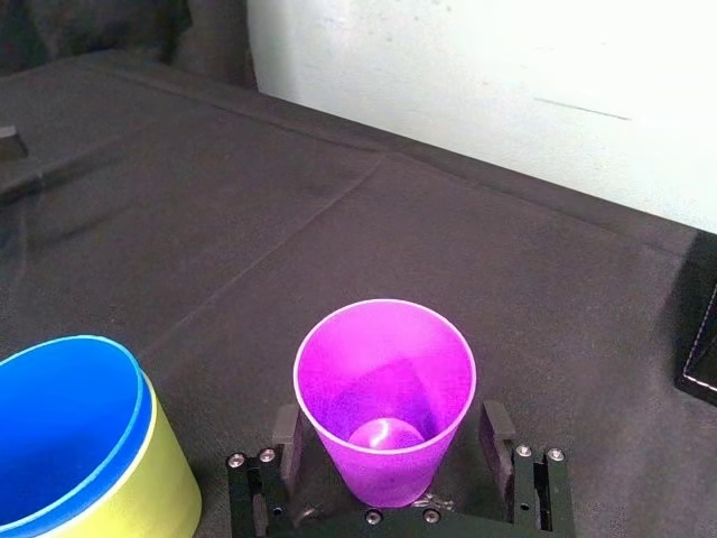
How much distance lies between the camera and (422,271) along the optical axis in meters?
0.305

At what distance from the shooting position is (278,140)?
0.449 metres

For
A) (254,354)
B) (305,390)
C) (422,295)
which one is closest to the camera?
(305,390)

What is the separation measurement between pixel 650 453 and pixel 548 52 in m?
0.517

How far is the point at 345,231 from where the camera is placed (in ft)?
1.119

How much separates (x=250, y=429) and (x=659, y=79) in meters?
0.570

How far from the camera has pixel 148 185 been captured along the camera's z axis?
40.2 cm

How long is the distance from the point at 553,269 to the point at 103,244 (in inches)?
13.31

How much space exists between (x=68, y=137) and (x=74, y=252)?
0.220 metres

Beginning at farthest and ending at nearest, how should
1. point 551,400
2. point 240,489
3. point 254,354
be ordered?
point 254,354 > point 551,400 > point 240,489

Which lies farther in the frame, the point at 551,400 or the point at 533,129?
the point at 533,129

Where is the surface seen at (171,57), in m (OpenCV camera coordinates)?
(-0.329, -0.377, 0.754)

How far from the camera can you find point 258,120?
48.6cm

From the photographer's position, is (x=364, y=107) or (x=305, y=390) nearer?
(x=305, y=390)

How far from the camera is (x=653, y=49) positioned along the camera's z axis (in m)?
0.488

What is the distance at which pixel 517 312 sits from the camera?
0.275 meters

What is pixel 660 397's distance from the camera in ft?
0.754

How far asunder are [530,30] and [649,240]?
375 millimetres

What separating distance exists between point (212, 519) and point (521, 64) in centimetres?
62.0

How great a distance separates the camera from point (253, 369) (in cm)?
25.6

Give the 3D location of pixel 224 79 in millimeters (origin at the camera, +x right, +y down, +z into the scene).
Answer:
(-236, -338, 751)

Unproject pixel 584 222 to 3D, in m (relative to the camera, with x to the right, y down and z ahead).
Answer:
(0.168, -0.041, 0.333)

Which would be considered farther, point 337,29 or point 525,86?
point 337,29
